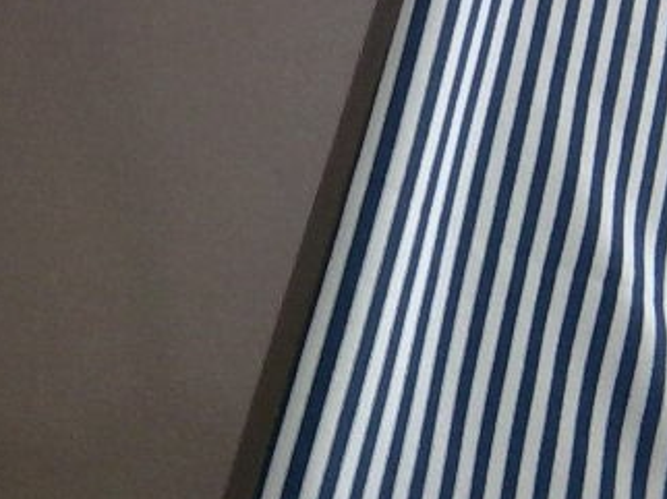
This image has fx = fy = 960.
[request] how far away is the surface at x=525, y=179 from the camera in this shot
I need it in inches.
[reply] Approx. 8.3 in.
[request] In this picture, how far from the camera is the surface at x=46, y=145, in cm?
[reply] Approx. 16.9 cm.
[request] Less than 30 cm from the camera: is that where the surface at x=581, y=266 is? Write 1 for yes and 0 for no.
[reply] 1
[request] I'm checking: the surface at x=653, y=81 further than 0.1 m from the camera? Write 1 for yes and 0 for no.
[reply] 1
